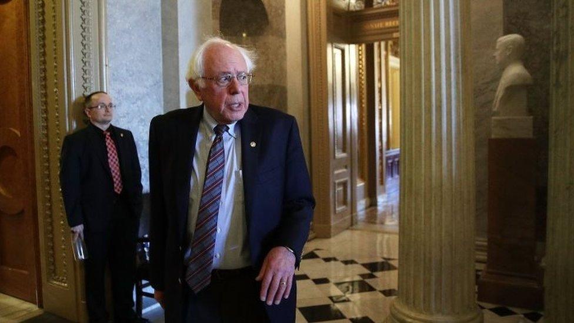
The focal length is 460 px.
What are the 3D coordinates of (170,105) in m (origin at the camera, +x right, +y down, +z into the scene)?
(-0.99, -0.48, 3.92)

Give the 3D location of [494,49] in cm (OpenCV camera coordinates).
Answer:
(222, -120, 495)

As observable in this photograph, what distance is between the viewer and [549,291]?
8.37 feet

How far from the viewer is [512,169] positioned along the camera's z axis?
383 centimetres

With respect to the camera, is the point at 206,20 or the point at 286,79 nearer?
the point at 206,20

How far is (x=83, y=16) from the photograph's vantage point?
332 centimetres

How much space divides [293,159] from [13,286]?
361cm

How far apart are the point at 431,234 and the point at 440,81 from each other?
846mm

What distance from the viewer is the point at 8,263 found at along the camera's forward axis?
4109 millimetres

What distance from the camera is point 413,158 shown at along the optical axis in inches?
103

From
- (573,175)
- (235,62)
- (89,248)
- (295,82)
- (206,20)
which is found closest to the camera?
(235,62)

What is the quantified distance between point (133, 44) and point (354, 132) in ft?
12.6

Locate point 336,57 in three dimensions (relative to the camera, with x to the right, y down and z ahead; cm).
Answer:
(67, -141, 626)

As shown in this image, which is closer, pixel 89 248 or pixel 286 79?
pixel 89 248

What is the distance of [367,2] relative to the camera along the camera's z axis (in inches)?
295

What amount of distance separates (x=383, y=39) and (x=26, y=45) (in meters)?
4.56

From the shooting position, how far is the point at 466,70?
254 cm

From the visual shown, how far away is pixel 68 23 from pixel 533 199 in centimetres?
383

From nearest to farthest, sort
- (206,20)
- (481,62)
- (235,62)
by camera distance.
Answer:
(235,62), (206,20), (481,62)

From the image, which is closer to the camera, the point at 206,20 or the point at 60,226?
the point at 60,226

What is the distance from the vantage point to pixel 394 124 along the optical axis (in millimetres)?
10406

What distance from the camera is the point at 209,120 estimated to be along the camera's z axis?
1.63 metres

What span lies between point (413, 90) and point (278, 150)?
49.6 inches
